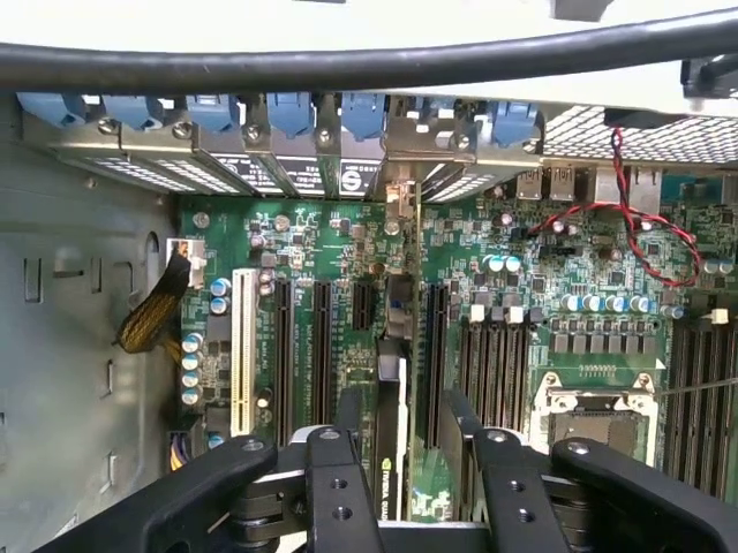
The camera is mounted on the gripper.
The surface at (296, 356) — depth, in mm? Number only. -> 245
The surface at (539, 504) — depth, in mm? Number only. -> 78
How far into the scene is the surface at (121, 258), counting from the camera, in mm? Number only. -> 191
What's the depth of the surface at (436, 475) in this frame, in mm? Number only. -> 256
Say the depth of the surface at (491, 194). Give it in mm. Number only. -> 241
